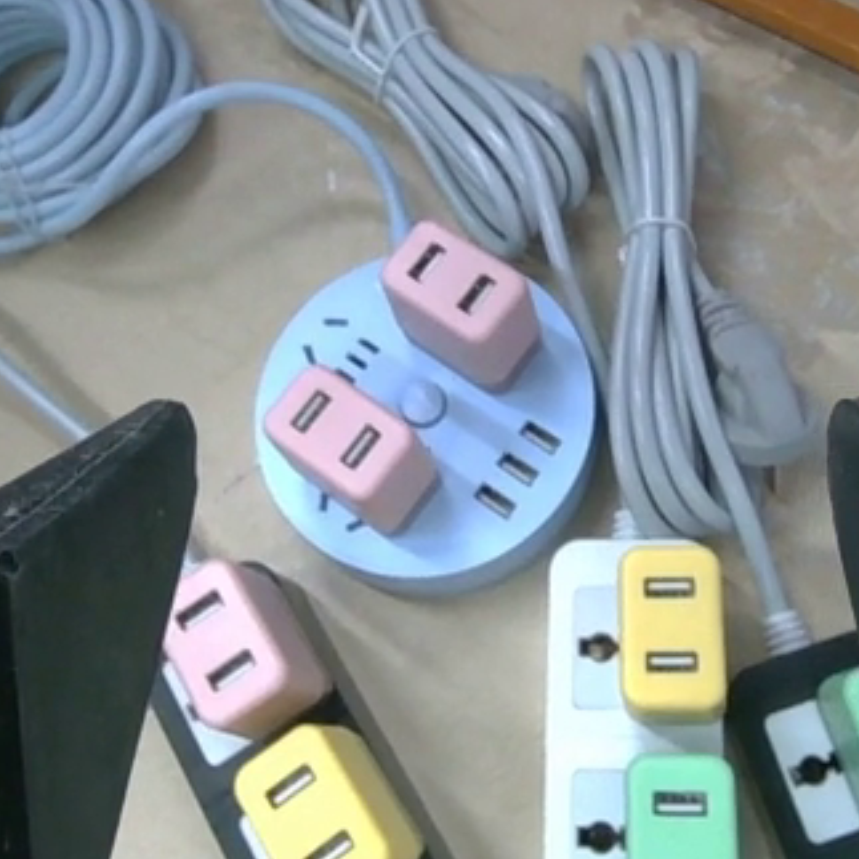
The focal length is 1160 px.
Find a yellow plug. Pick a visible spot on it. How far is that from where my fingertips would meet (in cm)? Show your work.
Where the fingertips would meet: pixel (509, 421), depth: about 15.0 cm
Yellow plug: pixel (668, 575), depth: about 28.9 cm
Ahead = object depth - fingertip depth = 28.9 - 15.0 = 13.9 cm
Right of the fingertips: about 3.8 cm
Down from the fingertips: about 5.3 cm
Distance = sqrt(ahead^2 + right^2 + down^2) = sqrt(13.9^2 + 3.8^2 + 5.3^2) = 15.4 cm
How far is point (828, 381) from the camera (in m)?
0.384
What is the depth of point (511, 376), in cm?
35.6
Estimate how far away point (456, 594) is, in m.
0.360
